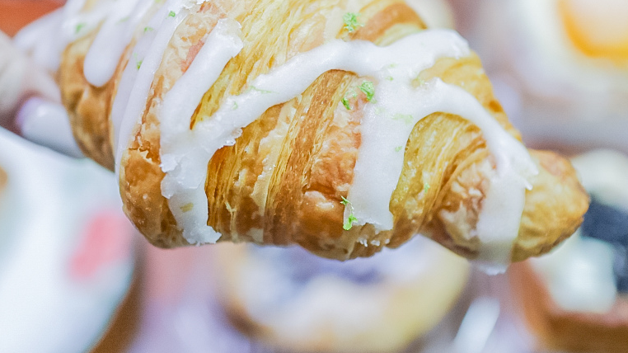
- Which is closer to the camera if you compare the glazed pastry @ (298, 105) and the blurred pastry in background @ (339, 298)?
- the glazed pastry
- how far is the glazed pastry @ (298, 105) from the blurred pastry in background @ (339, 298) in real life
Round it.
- 19 centimetres
